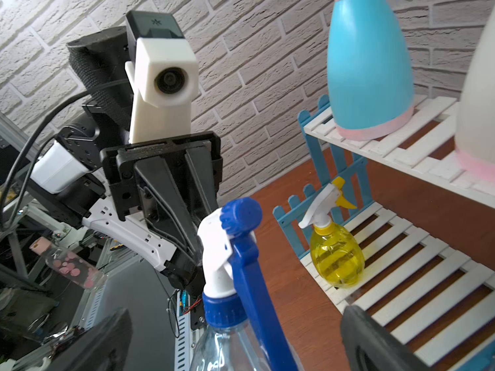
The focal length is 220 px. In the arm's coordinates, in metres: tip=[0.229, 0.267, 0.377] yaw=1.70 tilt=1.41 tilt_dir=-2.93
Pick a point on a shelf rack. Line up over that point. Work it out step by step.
Shelf rack: pixel (493, 360)
Going straight down, the gripper lands at: (247, 329)
Offset right in the picture ≈ 0.140 m
Offset up in the picture ≈ 0.029 m, after correcting for the viewing angle (in raw pixels, the point is below the landing spot)
Picture right, in the arm's axes = (cos(yaw), sin(yaw)) = (cos(1.70), sin(1.70)) = (-0.129, 0.992)
Picture up, in the arm's axes = (-sin(yaw), cos(yaw)) = (-0.992, -0.129)
Move = offset right × picture right + offset up × picture up = 0.140 × (-0.129, 0.992) + 0.029 × (-0.992, -0.129) = (-0.047, 0.135) m
Goal = tip + move = (0.229, 0.267) + (-0.047, 0.135) = (0.182, 0.402) m
Distance to move = √((-0.047)² + 0.135²) = 0.143 m
Lined up already (within 0.02 m)? 0.143 ≥ 0.02, so no
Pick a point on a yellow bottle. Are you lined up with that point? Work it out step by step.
Yellow bottle: pixel (335, 250)
Going straight down, the gripper lands at: (247, 329)
Offset right in the picture ≈ 0.055 m
Offset up in the picture ≈ 0.207 m
Picture right, in the arm's axes = (cos(yaw), sin(yaw)) = (cos(1.70), sin(1.70)) = (-0.129, 0.992)
Picture up, in the arm's axes = (-sin(yaw), cos(yaw)) = (-0.992, -0.129)
Move = offset right × picture right + offset up × picture up = 0.055 × (-0.129, 0.992) + 0.207 × (-0.992, -0.129) = (-0.212, 0.028) m
Goal = tip + move = (0.229, 0.267) + (-0.212, 0.028) = (0.017, 0.295) m
Distance to move = √((-0.212)² + 0.028²) = 0.214 m
Lined up (within 0.02 m)? 0.214 ≥ 0.02, so no
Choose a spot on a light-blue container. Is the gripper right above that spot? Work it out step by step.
Light-blue container: pixel (370, 78)
Going straight down, the gripper lands at: (247, 329)
Offset right in the picture ≈ 0.141 m
Offset up in the picture ≈ 0.203 m
Picture right, in the arm's axes = (cos(yaw), sin(yaw)) = (cos(1.70), sin(1.70)) = (-0.129, 0.992)
Picture up, in the arm's axes = (-sin(yaw), cos(yaw)) = (-0.992, -0.129)
Move = offset right × picture right + offset up × picture up = 0.141 × (-0.129, 0.992) + 0.203 × (-0.992, -0.129) = (-0.220, 0.114) m
Goal = tip + move = (0.229, 0.267) + (-0.220, 0.114) = (0.009, 0.381) m
Distance to move = √((-0.220)² + 0.114²) = 0.248 m
Lined up (within 0.02 m)? 0.248 ≥ 0.02, so no
